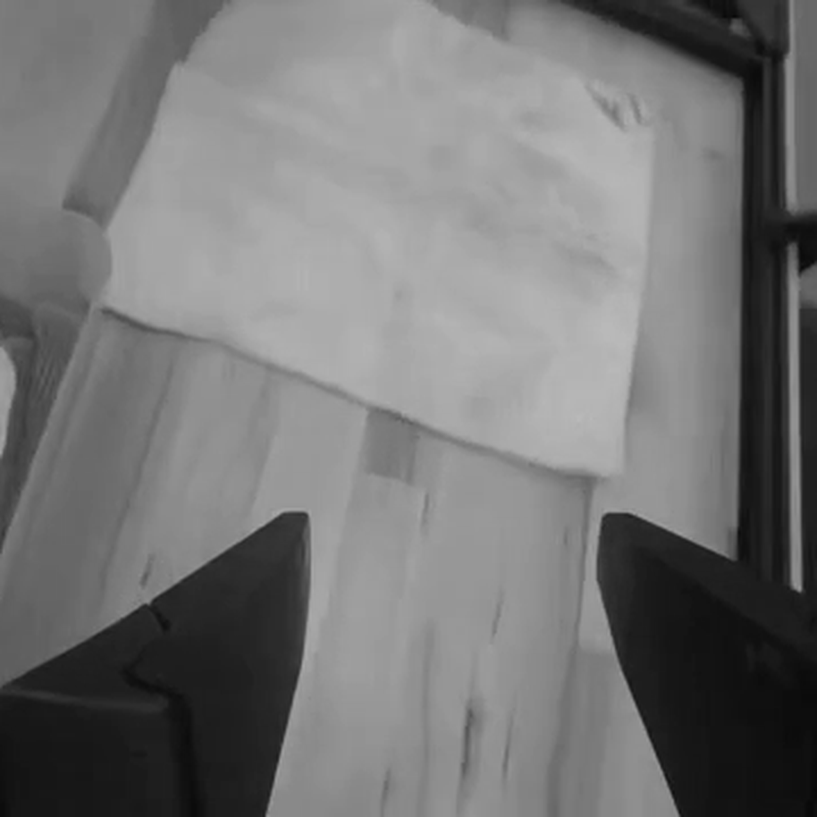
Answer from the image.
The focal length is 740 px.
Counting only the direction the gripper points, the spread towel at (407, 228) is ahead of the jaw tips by 335 mm.
